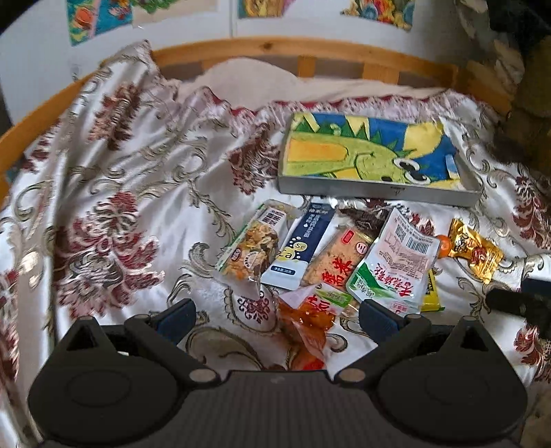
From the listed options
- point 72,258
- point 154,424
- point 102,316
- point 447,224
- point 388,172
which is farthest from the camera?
point 388,172

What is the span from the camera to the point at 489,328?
208mm

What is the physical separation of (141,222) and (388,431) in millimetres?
319

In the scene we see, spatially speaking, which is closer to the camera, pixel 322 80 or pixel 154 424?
pixel 154 424

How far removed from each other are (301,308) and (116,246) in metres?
0.23

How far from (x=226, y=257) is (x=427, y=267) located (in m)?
0.24

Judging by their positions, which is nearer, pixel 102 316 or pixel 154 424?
pixel 154 424

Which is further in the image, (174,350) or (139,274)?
(139,274)

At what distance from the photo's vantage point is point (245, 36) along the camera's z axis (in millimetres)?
495

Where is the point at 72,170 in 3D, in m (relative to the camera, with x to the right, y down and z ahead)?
(-0.279, -0.094, 0.254)

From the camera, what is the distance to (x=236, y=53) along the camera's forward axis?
51.8cm

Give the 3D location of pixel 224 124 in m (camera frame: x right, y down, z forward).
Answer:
(-0.108, -0.231, 0.469)

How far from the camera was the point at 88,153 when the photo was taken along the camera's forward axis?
283 millimetres

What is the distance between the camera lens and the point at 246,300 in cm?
25.3

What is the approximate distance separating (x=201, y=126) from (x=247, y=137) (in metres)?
0.09

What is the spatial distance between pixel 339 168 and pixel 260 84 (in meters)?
0.31

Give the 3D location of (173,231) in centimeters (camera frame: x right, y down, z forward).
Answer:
(-12.5, -1.0, 28.8)

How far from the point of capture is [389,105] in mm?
515

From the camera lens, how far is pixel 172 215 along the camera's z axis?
29.6 cm

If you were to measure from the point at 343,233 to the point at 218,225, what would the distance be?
153 millimetres

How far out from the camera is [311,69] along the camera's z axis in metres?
0.56

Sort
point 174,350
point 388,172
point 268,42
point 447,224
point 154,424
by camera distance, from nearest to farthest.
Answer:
point 154,424 < point 174,350 < point 447,224 < point 388,172 < point 268,42

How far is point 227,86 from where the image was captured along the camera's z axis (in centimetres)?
50.9
